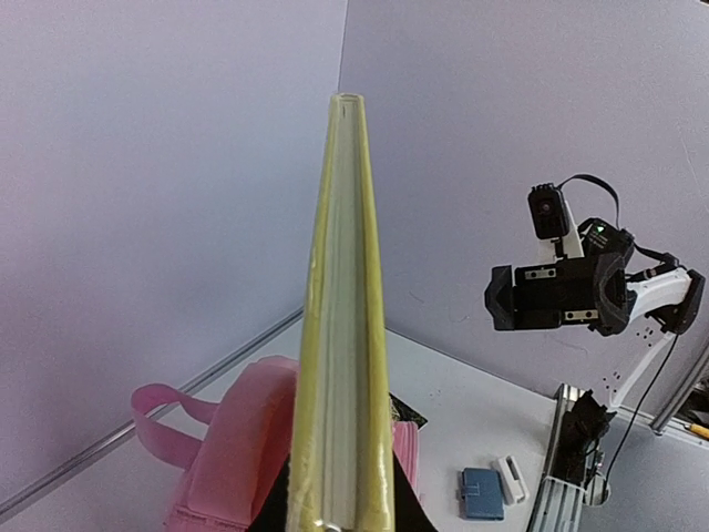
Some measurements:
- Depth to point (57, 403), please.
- 483 mm
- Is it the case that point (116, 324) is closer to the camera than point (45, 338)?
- Nope
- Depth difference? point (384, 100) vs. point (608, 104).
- 267 mm
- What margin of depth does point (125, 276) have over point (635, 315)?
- 135 mm
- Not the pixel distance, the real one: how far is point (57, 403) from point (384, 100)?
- 932 mm
